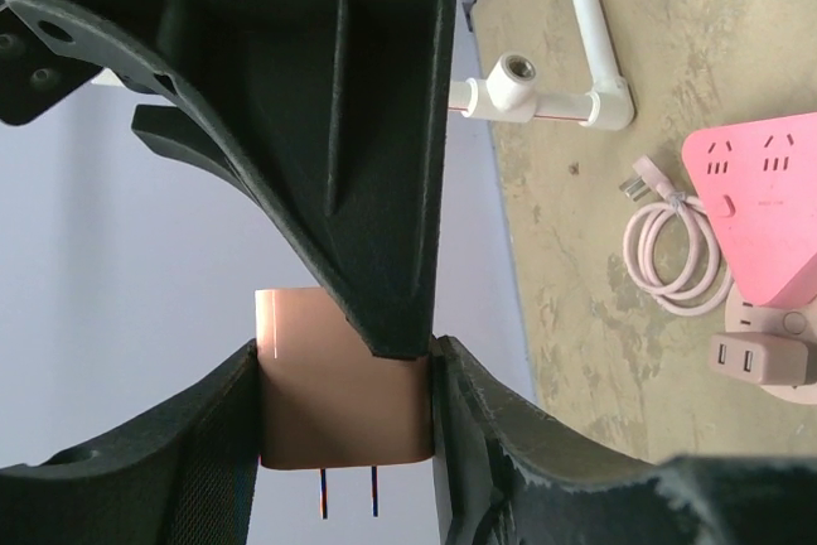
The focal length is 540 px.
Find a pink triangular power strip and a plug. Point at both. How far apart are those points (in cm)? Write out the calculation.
Pink triangular power strip: at (803, 178), depth ≈ 30.8 cm
Plug: at (762, 358), depth ≈ 31.4 cm
Offset in the image plane ≈ 10.7 cm
Depth offset = 31.4 − 30.8 = 0.6 cm
Total distance = √(offset in the image plane² + depth offset²) = √(10.7² + 0.6²) = 10.7 cm
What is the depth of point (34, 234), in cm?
64.5
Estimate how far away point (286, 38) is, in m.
0.126
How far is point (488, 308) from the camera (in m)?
0.749
